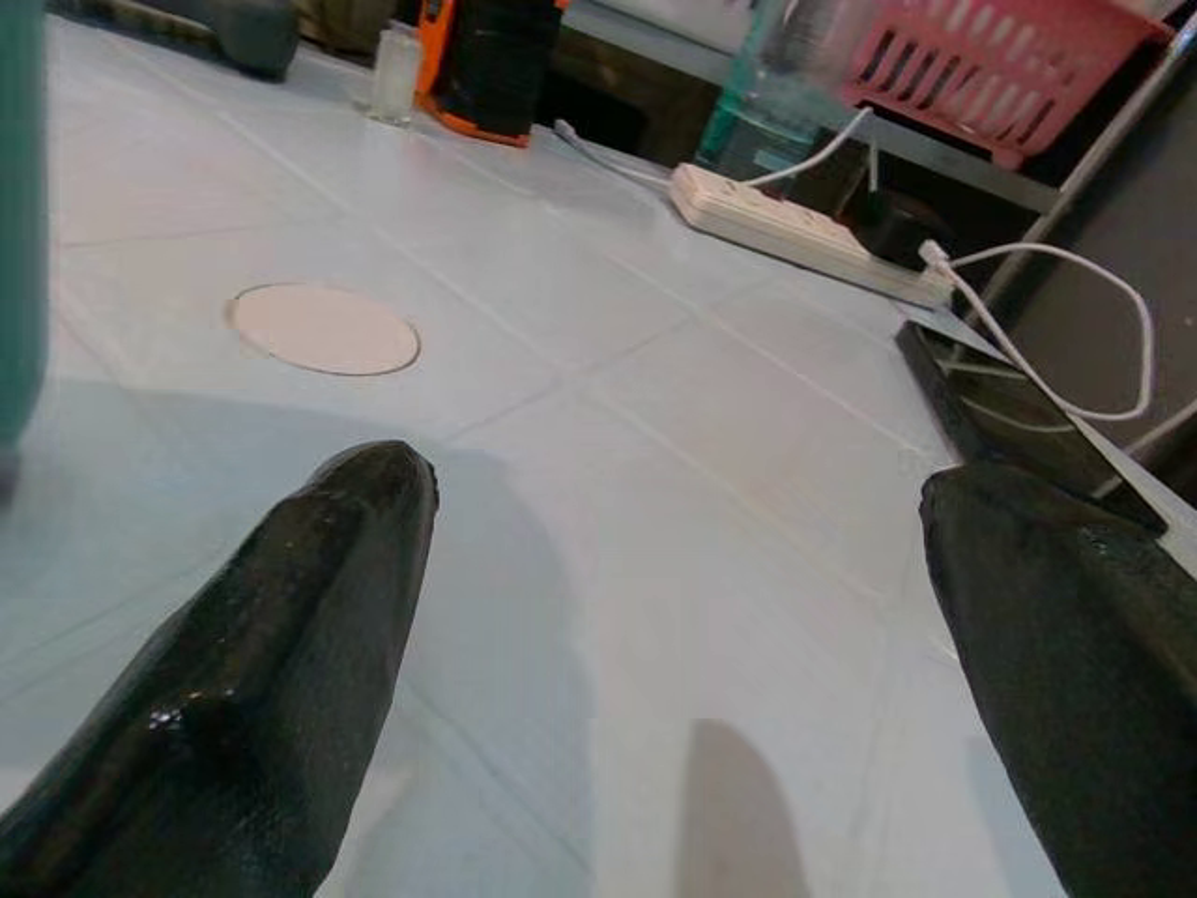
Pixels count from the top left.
Q1. How much does the power strip measure along its longest side? No need to be exact.
A1. Roughly 0.20m

Q2. What is the direct line distance between the power strip and the round white disc? No need to be exact.
A2. Roughly 0.38m

Q3. For this photo, is the round white disc or the power strip closer to the camera?
A3. The round white disc

